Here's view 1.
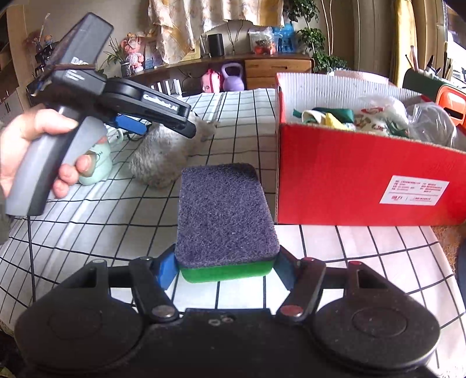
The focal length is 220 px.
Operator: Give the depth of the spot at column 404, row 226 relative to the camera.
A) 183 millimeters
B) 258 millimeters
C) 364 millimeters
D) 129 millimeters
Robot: A
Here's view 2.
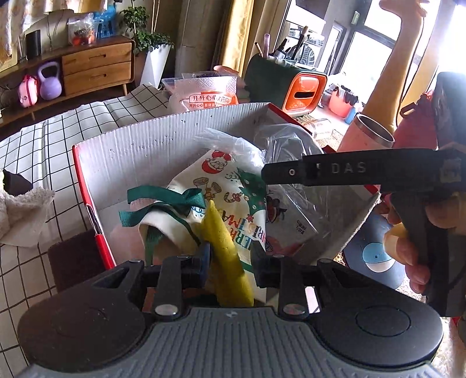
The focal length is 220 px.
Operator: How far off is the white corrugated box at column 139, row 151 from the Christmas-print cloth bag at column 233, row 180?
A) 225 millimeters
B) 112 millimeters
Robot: B
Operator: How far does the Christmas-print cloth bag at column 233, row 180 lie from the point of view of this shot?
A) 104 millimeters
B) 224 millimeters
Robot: B
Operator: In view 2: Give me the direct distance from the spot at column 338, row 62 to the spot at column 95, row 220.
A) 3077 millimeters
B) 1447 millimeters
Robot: A
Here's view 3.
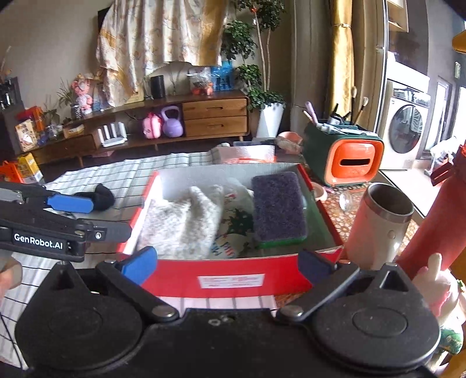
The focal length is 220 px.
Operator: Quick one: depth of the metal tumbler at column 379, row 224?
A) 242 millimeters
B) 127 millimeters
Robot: A
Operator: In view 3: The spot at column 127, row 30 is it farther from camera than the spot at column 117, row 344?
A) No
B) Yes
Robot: B
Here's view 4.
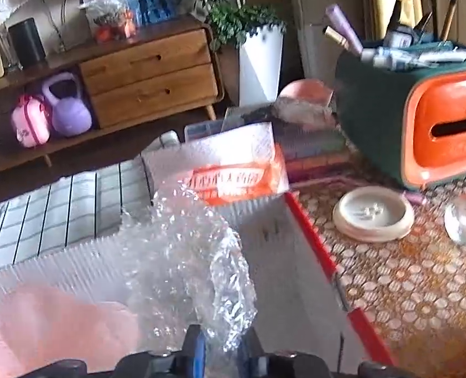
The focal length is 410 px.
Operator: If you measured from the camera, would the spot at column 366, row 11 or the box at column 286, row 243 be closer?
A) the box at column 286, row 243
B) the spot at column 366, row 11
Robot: A
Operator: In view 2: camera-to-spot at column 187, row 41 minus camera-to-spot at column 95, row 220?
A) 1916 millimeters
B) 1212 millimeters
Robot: B
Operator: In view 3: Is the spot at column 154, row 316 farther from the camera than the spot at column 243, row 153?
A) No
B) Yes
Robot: A
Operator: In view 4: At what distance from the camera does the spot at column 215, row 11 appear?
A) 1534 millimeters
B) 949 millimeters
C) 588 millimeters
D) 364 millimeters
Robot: A
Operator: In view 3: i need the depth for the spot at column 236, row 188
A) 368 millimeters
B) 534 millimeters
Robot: A
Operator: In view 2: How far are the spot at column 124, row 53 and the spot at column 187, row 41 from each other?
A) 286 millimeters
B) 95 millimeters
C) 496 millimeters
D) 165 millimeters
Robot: C
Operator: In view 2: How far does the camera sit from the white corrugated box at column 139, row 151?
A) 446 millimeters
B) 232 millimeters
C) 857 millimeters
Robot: B
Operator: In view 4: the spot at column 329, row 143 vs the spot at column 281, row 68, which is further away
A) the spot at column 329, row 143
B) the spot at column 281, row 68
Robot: B
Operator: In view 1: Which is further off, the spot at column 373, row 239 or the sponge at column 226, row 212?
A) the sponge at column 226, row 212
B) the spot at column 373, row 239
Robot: B
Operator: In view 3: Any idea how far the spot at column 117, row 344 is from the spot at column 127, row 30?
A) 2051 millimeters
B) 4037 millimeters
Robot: A
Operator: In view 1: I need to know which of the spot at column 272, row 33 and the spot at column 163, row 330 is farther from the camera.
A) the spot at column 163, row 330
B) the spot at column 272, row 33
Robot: B
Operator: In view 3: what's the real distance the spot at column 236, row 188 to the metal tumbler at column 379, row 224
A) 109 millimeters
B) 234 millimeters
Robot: B
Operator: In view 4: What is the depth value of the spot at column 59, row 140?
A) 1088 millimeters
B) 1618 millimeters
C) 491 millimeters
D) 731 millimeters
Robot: B
